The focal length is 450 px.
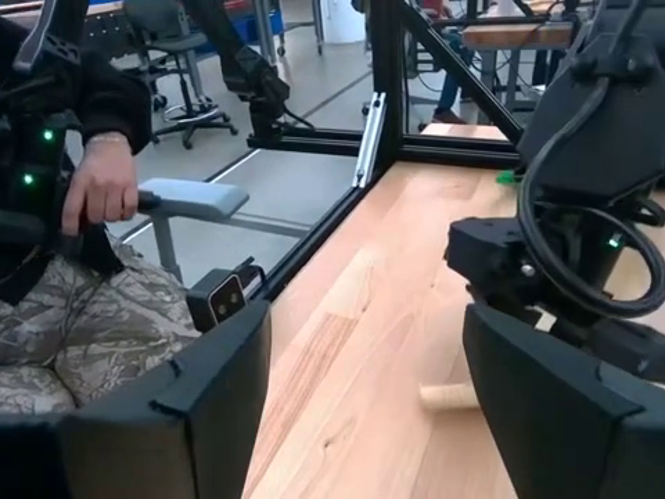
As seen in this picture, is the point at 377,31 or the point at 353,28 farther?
the point at 353,28

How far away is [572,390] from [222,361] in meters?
0.054

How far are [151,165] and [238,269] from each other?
9.429 feet

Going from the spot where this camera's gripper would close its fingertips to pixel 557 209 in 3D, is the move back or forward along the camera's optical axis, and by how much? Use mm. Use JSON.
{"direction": "forward", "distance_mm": 121}

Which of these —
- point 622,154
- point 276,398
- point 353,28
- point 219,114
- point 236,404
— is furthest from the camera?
point 353,28

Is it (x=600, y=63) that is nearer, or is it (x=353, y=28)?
(x=600, y=63)

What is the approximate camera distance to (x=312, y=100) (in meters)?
3.753

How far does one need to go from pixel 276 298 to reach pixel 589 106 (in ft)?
1.061

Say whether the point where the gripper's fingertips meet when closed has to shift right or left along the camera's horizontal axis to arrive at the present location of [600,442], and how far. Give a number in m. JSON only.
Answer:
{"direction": "right", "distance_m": 0.027}

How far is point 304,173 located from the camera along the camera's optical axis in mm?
2606

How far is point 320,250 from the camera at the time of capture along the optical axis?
517 millimetres

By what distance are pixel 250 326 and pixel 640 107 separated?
20.4cm

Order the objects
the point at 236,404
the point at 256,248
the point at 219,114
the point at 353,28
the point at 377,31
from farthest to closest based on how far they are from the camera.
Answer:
the point at 353,28, the point at 219,114, the point at 256,248, the point at 377,31, the point at 236,404

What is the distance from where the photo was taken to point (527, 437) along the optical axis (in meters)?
0.080

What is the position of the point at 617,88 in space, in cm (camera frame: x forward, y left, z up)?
(20.4, -13.1, 7.4)

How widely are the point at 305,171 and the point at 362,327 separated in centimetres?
228.8

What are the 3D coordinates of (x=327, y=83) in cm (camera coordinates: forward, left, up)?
(412.3, 4.6, 152.6)

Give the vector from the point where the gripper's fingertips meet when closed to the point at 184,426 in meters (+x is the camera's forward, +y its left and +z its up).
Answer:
(-0.051, 0.029, -0.005)

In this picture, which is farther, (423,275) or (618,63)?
(423,275)

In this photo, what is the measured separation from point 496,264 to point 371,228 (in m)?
0.304

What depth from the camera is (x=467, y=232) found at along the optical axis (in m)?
0.265

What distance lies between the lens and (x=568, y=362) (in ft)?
0.246

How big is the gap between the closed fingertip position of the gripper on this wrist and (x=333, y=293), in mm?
339

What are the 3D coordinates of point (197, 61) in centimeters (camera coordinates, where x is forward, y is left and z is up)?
(349.6, 106.0, 147.3)

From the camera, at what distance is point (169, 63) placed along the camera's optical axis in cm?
349.8

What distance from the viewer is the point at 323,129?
0.795 metres

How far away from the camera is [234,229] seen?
2.097 metres
